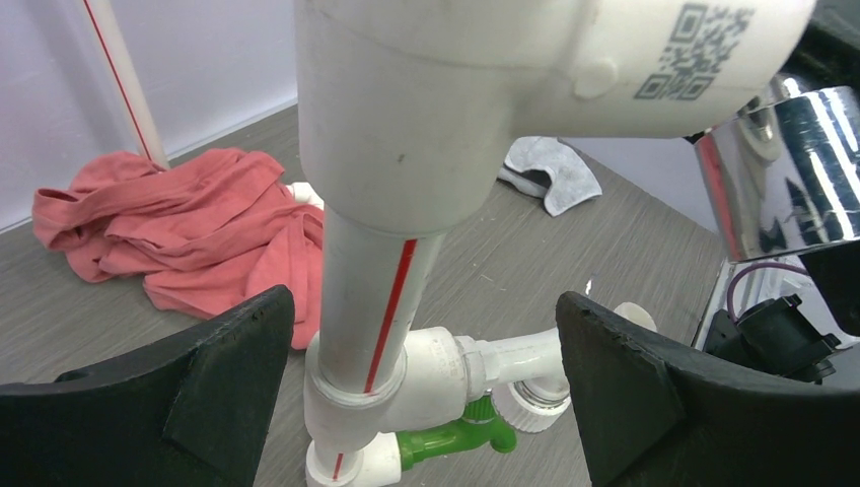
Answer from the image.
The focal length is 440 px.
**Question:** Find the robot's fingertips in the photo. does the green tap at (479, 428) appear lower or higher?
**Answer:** lower

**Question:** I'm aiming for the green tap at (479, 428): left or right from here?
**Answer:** right

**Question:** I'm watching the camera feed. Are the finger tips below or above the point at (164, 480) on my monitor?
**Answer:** above

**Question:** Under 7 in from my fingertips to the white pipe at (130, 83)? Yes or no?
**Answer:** no

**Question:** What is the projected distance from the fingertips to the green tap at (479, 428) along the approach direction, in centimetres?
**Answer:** 1.3

